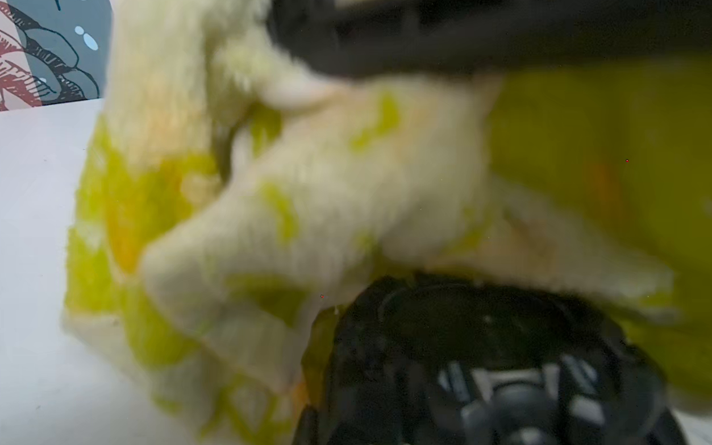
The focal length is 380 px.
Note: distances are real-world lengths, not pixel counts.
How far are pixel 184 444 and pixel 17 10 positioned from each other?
423mm

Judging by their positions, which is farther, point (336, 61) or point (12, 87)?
point (12, 87)

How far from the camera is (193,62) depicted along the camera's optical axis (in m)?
0.061

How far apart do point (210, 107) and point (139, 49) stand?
14mm

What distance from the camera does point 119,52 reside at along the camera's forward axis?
62 mm

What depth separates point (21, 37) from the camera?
33.8 centimetres

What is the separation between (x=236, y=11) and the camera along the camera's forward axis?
63mm

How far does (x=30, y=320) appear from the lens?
149mm

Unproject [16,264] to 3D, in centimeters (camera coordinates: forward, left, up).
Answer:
(17.3, 16.5, -1.9)

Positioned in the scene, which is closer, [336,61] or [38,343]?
[336,61]

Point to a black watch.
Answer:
(480, 345)

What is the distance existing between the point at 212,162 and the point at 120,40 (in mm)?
24

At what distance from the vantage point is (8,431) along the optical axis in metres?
0.117

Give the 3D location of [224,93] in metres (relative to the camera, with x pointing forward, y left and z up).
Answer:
(0.066, 0.024, 0.022)

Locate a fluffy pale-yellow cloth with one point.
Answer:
(313,181)

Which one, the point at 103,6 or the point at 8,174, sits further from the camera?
the point at 103,6

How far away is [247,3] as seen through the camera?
0.063 m

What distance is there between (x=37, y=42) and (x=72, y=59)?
0.101ft

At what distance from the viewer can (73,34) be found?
0.360 metres
